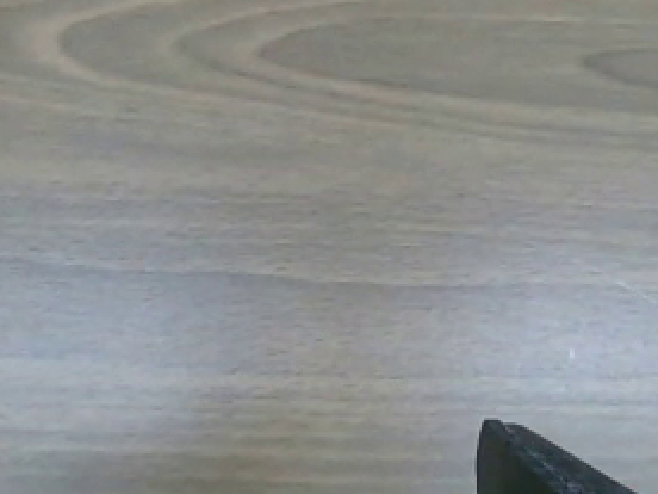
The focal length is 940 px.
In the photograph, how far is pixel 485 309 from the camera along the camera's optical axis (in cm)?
26.7

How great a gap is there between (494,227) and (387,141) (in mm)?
39

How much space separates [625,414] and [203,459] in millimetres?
120

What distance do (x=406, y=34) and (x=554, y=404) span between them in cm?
11.4

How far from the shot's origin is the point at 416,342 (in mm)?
263

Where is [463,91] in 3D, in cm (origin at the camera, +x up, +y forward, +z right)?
(4.4, 27.8, 3.8)

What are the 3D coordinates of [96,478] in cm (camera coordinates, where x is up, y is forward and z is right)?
(-6.2, 24.3, -6.3)

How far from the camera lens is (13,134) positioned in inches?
10.13

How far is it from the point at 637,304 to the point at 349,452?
94 mm

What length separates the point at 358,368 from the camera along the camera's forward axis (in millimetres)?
259

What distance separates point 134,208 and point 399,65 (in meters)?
0.09

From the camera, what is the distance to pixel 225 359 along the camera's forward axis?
254 mm

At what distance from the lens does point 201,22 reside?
271 mm

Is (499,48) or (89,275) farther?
(499,48)

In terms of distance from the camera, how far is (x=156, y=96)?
0.27 meters

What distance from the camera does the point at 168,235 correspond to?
25.8 cm

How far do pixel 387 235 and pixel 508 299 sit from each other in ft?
0.13

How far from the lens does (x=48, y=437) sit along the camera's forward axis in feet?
0.80

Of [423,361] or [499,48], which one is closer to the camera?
[423,361]

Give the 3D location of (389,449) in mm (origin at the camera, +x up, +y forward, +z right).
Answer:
(-56, 256, 17)
